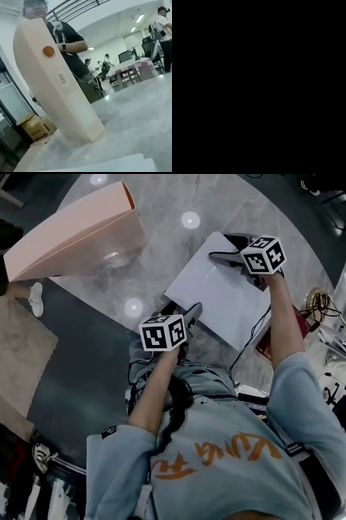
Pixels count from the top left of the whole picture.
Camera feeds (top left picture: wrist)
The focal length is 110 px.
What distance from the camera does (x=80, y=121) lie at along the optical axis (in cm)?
26.9

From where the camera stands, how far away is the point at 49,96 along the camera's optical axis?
30.8 centimetres

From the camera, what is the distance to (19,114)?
11.052 ft

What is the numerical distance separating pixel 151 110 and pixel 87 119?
177 millimetres

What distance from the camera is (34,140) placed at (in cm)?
305.8

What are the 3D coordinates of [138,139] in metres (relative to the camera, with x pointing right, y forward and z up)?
(0.106, 0.196, -0.106)

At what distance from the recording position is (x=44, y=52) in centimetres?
25.9

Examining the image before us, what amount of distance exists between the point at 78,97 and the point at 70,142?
0.577ft

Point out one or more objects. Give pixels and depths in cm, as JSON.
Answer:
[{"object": "peach box", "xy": [57, 85], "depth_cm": 25.9}]

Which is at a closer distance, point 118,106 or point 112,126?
point 112,126

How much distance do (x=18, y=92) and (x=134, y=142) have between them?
4.289m

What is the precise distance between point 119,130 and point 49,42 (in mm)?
265

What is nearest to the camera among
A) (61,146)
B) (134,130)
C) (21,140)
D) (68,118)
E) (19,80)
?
(134,130)

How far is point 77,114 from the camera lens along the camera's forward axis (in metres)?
0.268

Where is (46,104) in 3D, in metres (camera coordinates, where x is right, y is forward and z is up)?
(-0.124, 0.367, -0.052)

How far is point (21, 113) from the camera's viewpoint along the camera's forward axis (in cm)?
342.5

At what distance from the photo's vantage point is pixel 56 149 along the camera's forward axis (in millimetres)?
365

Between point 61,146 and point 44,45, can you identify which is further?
point 61,146
